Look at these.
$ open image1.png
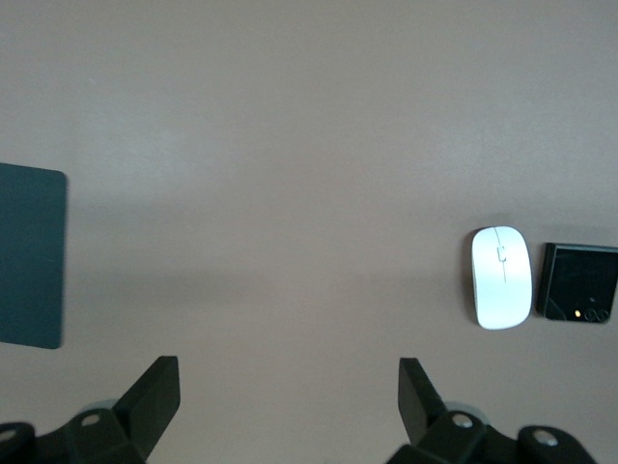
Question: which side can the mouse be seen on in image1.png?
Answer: right

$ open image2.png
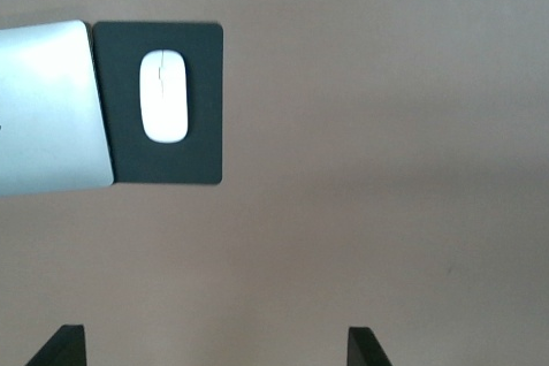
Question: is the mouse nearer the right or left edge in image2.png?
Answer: left

